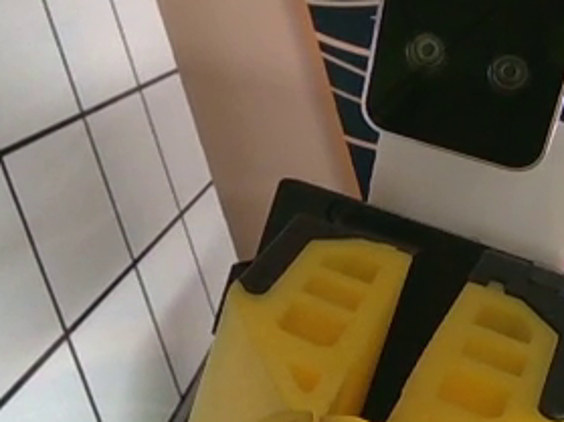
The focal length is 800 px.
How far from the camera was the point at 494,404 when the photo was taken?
0.13m

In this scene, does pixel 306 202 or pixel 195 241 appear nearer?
pixel 306 202

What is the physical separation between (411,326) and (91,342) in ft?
1.01

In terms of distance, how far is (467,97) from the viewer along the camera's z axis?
16.5cm

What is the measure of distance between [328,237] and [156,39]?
513 millimetres

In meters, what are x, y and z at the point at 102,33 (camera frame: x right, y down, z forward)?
(-0.122, -0.121, 0.542)

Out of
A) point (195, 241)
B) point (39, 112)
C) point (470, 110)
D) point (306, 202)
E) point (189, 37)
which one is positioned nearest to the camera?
point (470, 110)

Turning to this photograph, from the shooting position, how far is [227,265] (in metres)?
0.69

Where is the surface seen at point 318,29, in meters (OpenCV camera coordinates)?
(0.033, -0.162, 0.705)

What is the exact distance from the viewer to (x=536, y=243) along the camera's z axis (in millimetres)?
178

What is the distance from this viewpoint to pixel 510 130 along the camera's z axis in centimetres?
16.4

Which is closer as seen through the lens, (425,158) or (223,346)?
(223,346)

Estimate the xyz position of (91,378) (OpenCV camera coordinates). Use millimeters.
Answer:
(-103, 90, 441)

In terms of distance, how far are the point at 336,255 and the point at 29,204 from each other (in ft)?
0.97

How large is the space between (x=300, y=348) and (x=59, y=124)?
367mm

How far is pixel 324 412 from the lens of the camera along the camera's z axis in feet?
0.38

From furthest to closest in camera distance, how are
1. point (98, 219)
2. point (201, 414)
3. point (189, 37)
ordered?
point (189, 37)
point (98, 219)
point (201, 414)

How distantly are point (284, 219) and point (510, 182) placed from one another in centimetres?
5.2

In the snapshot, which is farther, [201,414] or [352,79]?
[352,79]

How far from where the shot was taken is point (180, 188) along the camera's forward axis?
62.2 cm

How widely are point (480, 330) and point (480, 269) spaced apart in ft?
0.07

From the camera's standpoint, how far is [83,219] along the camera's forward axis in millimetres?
469

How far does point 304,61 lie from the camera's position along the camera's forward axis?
2.333ft
